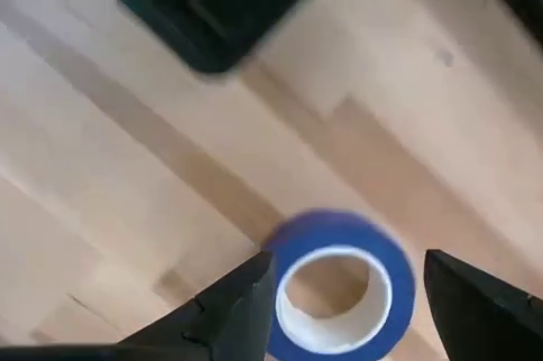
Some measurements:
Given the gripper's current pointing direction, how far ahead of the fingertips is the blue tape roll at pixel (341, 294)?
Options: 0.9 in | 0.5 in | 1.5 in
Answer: 1.5 in
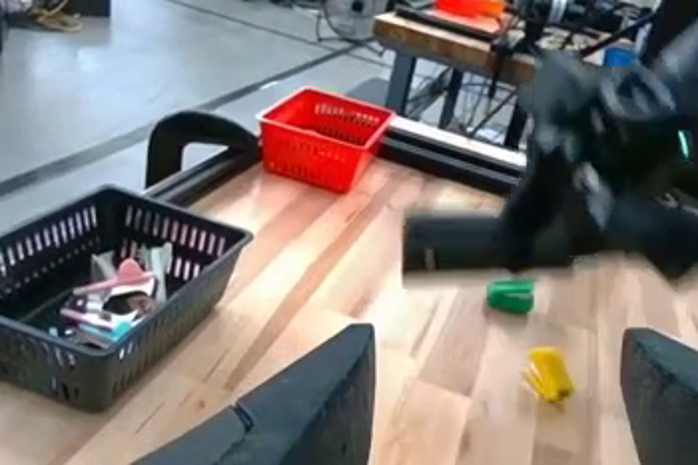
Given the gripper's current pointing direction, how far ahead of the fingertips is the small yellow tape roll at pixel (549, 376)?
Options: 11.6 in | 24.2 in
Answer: 11.6 in
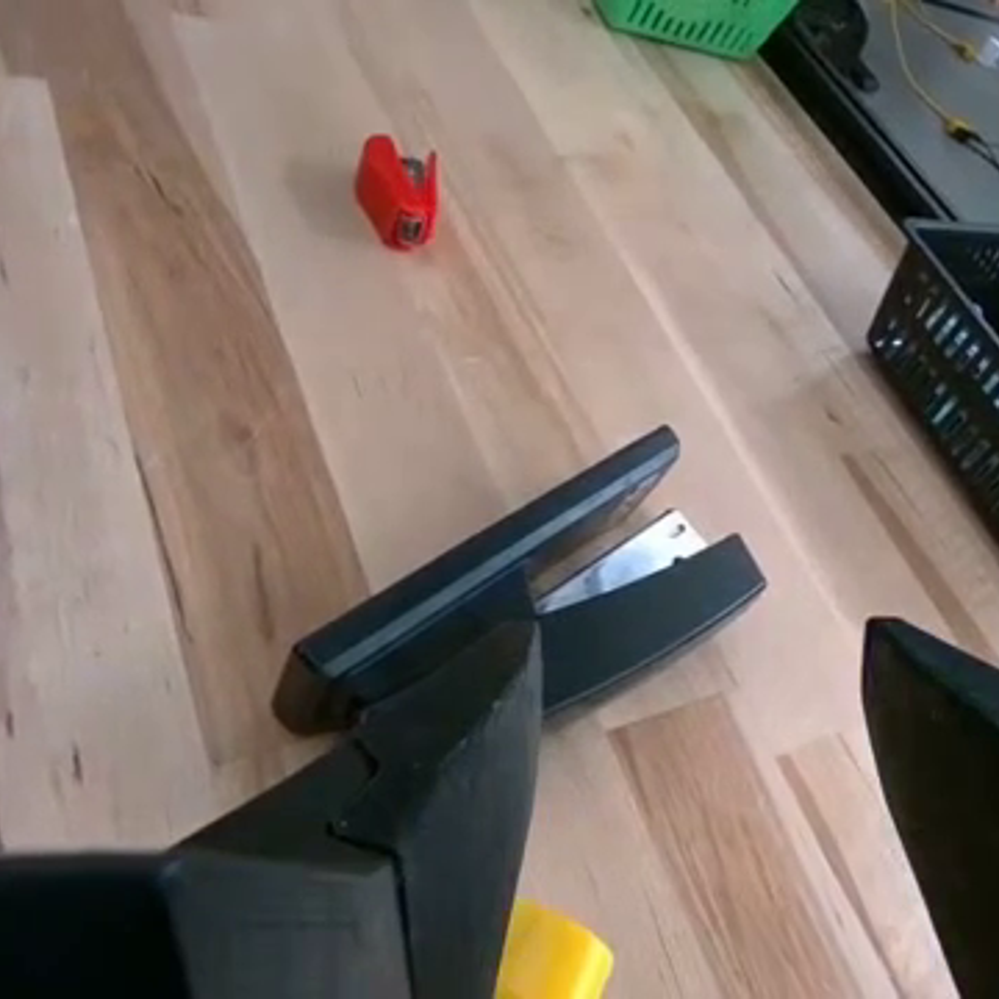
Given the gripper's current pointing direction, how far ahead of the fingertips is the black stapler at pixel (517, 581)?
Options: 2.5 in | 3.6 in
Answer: 3.6 in
